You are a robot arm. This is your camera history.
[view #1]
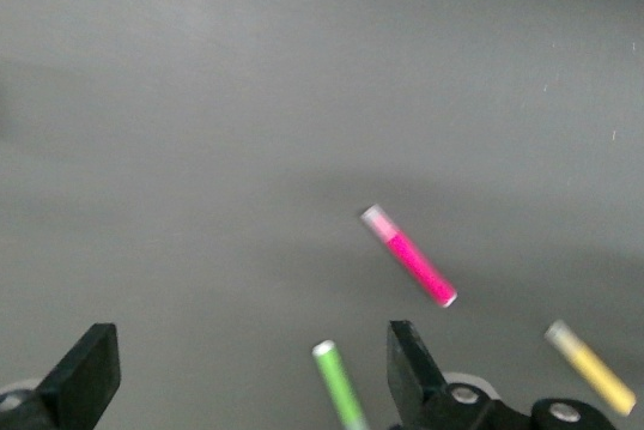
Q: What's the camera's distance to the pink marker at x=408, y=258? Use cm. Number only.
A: 46.9
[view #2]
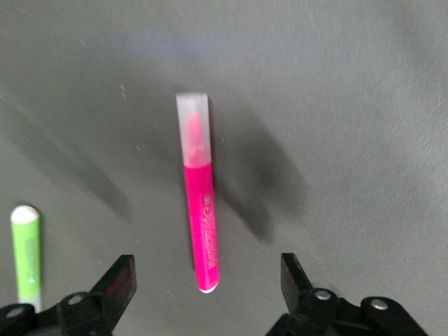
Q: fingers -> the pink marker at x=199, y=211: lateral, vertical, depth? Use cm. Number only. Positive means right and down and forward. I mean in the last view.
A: [-0.6, -3.9, -0.1]
